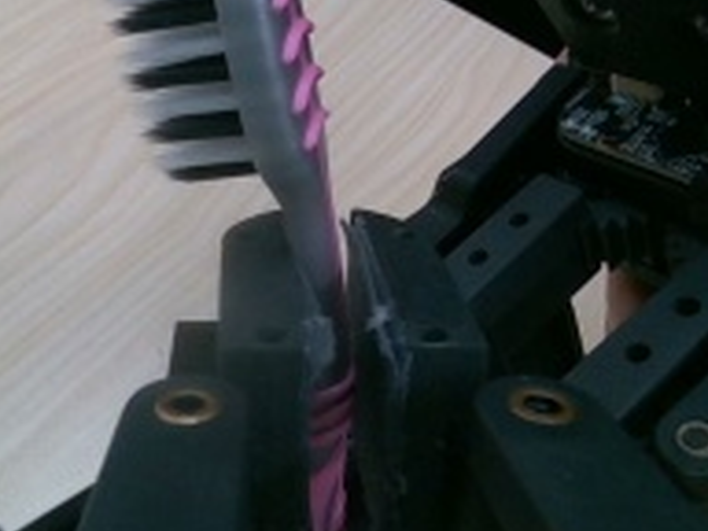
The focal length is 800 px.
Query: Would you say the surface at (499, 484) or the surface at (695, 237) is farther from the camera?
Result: The surface at (695, 237).
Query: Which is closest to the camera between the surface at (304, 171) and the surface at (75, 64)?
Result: The surface at (304, 171).
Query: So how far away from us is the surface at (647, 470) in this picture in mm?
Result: Roughly 69 millimeters.
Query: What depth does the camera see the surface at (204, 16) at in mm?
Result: Roughly 81 millimeters.
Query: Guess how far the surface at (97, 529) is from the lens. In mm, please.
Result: Roughly 57 millimeters.
